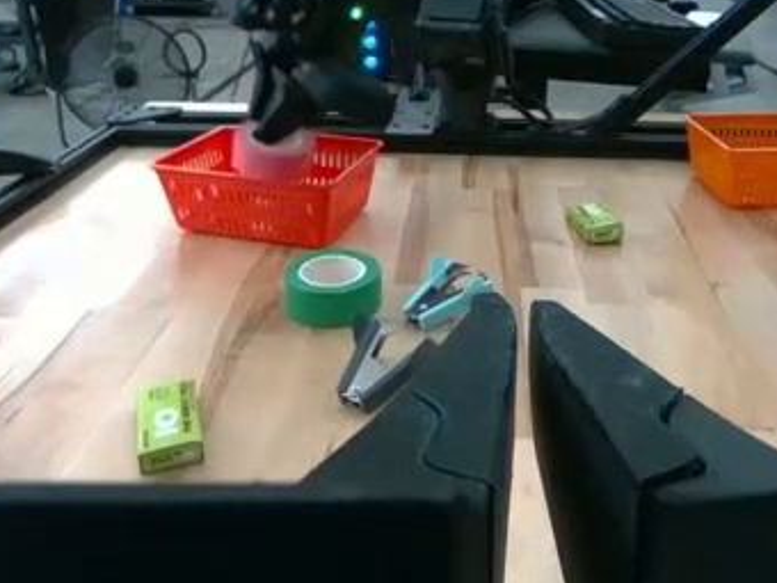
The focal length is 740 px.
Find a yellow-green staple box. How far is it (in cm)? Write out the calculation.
Location: (170, 426)
Edge pixels: (138, 426), (199, 426)
Span in pixels = 199 - 138 = 61 px
Actual span ≈ 2.8 cm
Depth = focal length * actual span / span in pixels = 740 * 2.8 / 61 = 34.0 cm
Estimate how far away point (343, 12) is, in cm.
50.8
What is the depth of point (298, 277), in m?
0.454
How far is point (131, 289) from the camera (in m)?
0.478
